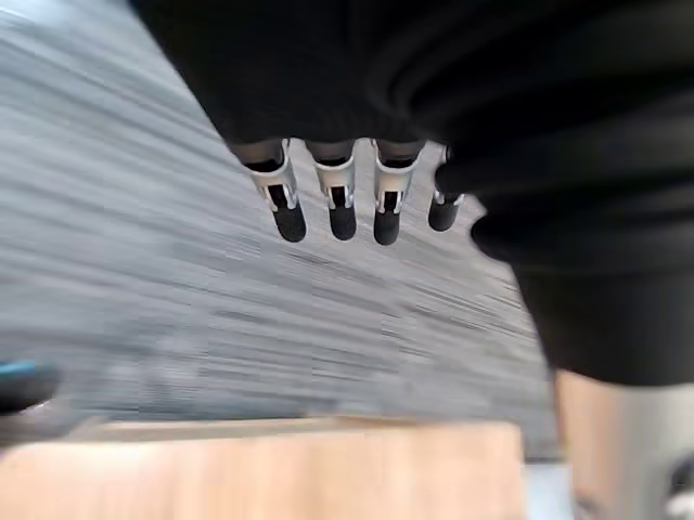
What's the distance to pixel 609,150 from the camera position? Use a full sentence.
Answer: Measured from the camera, pixel 609,150 is 2.0 inches away.
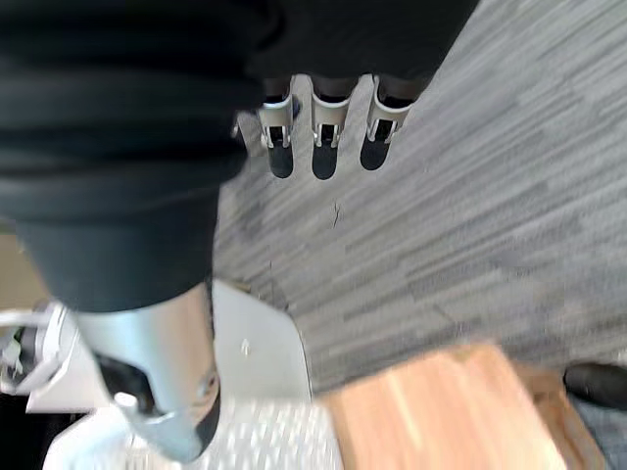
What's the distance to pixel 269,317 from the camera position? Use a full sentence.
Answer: Measured from the camera, pixel 269,317 is 37.7 inches away.
